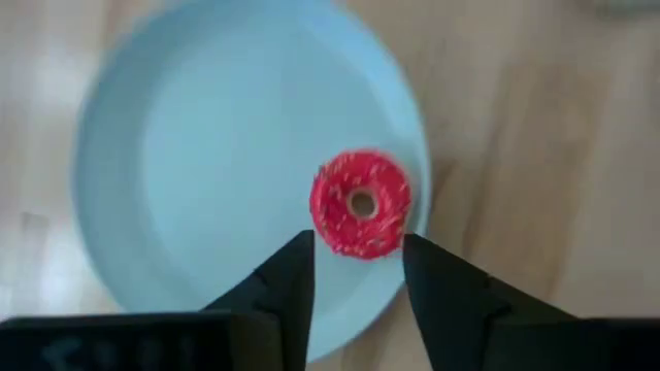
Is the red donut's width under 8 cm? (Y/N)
Y
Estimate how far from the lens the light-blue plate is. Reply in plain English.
I'd estimate 17.9 cm.
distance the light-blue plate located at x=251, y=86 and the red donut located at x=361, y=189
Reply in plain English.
Estimated: 8.3 cm.
